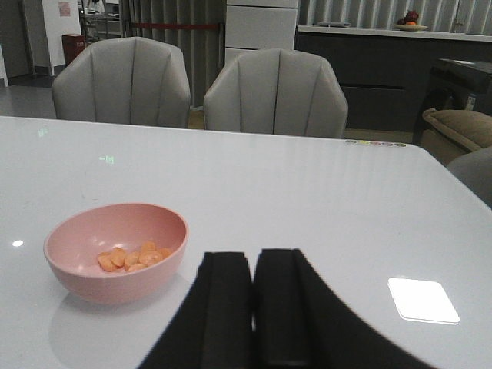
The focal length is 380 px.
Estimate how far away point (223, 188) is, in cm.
62.3
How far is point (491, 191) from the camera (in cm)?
67.5
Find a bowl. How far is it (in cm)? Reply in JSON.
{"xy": [124, 226], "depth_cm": 43.4}
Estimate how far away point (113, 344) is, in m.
0.326
